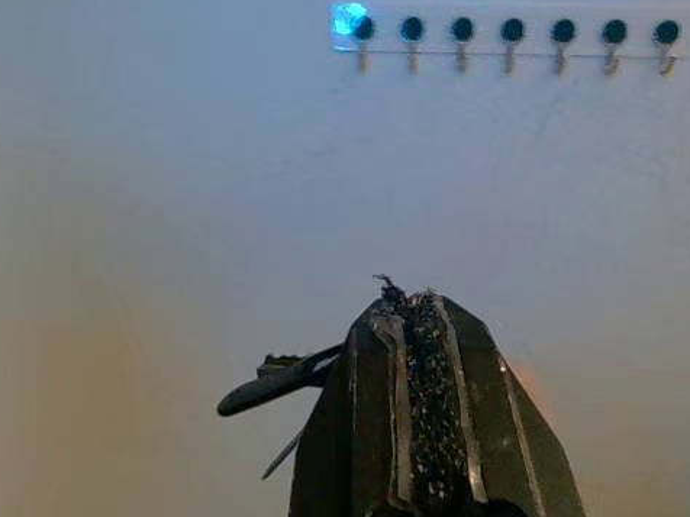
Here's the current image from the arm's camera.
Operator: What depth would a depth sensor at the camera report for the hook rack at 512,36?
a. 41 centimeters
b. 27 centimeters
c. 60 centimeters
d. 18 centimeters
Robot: a
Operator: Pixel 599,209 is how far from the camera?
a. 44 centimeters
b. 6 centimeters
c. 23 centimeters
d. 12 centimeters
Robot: a
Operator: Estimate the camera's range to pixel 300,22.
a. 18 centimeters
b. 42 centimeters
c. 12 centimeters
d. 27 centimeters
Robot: b
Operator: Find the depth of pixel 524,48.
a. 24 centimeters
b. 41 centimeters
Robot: b
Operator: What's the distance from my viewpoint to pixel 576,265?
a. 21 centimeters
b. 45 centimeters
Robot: b
